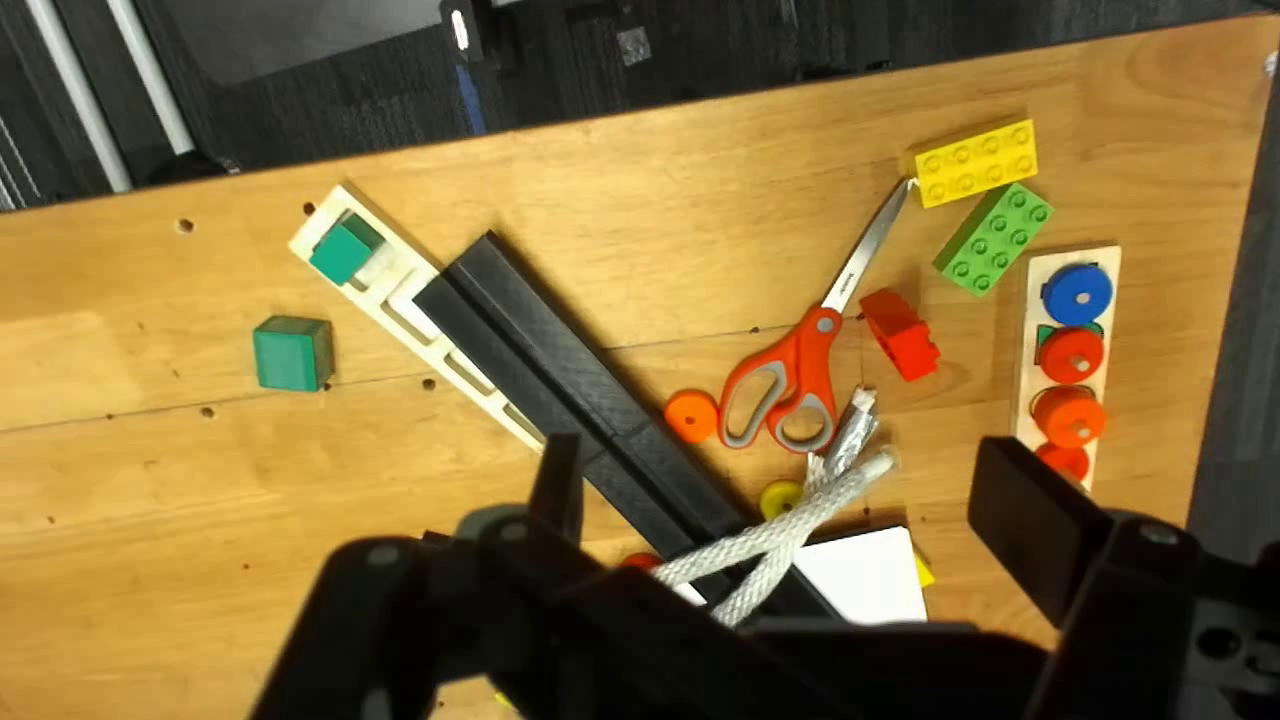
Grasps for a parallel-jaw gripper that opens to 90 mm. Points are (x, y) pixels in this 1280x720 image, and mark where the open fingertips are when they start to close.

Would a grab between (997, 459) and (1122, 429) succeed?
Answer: No

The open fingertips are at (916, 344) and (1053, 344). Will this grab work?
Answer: No

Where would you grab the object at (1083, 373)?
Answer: [[1002, 360], [1109, 347]]

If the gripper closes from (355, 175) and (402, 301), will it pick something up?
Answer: No

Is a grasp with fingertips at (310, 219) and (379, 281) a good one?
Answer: Yes

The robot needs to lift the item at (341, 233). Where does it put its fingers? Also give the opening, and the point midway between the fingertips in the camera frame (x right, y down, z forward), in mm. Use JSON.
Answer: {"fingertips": [[316, 217], [378, 277]], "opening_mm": 49, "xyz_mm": [-183, -72, 453]}

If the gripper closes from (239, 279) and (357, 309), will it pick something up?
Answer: No

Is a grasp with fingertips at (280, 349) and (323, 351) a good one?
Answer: No

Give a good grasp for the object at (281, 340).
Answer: [[263, 299], [336, 393]]

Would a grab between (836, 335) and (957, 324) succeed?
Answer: Yes

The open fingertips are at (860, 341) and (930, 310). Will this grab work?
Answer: Yes

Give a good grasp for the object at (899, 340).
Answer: [[861, 348], [935, 314]]

